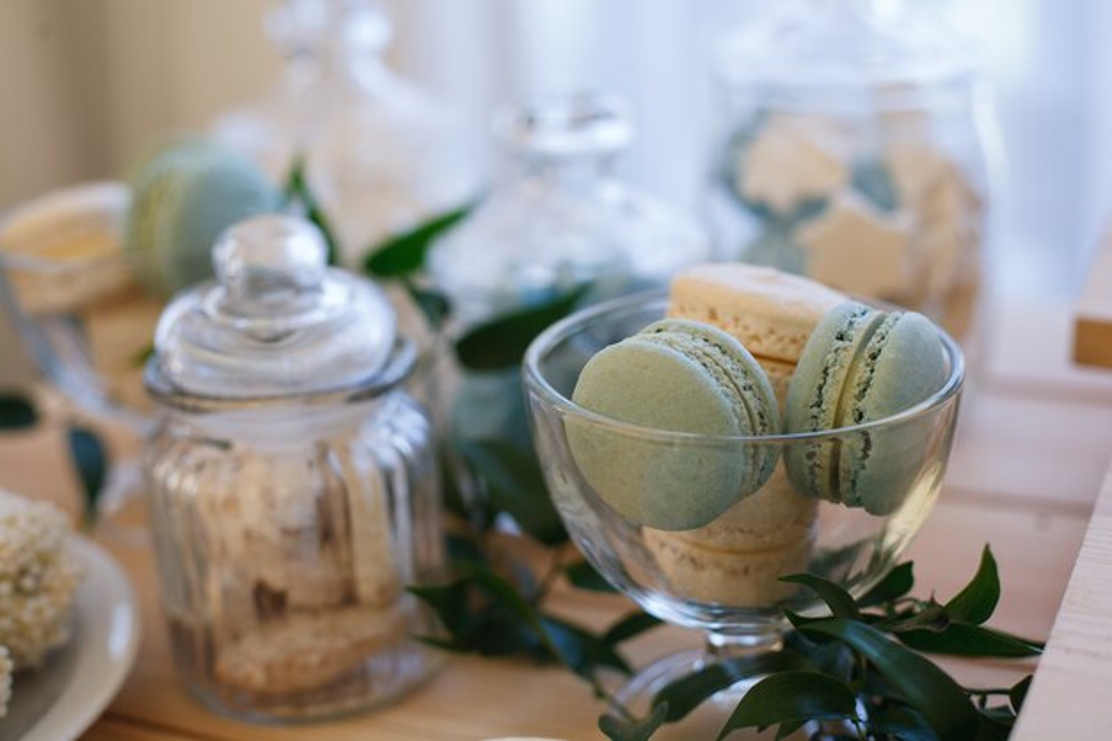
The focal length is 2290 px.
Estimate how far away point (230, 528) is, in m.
0.571
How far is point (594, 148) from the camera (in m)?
0.660
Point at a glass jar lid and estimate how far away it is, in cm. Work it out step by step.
Pixel: (274, 322)
Opposite edges: (157, 336), (391, 308)
Apparent span = sqrt((391 - 157)**2 + (336 - 308)**2) = 236 px
Real span ~ 5.8 cm
Depth = focal length * real span / apparent span = 2290 * 5.8 / 236 = 56.3 cm
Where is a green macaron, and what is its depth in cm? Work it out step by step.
Pixel: (674, 404)
Opposite edges: (620, 514), (729, 334)
Apparent span = sqrt((729 - 620)**2 + (514 - 334)**2) = 210 px
Real span ~ 4.5 cm
Depth = focal length * real span / apparent span = 2290 * 4.5 / 210 = 49.1 cm
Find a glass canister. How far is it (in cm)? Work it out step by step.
Pixel: (290, 482)
Opposite edges: (269, 215), (308, 717)
Apparent span = sqrt((308 - 269)**2 + (717 - 215)**2) = 504 px
Real span ~ 12.6 cm
Depth = focal length * real span / apparent span = 2290 * 12.6 / 504 = 57.2 cm
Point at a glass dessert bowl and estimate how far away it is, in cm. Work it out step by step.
Pixel: (752, 525)
Opposite edges: (542, 464), (915, 532)
Apparent span = sqrt((915 - 542)**2 + (532 - 464)**2) = 379 px
Real span ~ 8.4 cm
Depth = focal length * real span / apparent span = 2290 * 8.4 / 379 = 50.8 cm
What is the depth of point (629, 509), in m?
0.499
